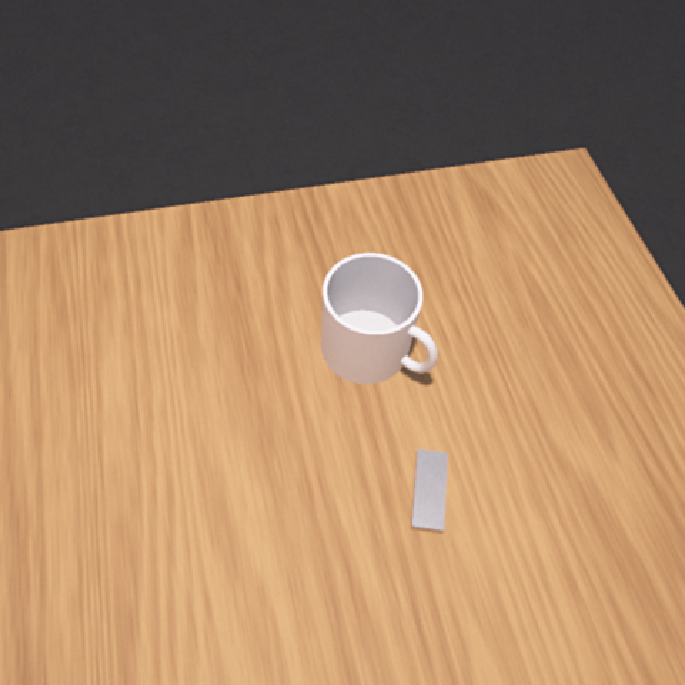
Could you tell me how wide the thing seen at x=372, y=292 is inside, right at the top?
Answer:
9 centimeters
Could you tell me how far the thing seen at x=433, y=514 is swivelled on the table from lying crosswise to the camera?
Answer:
83 degrees
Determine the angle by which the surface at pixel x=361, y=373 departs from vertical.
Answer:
0 degrees
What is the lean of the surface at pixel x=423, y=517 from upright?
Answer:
90 degrees
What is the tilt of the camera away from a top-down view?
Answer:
32 degrees
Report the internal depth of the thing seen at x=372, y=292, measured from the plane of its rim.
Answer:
9 centimeters
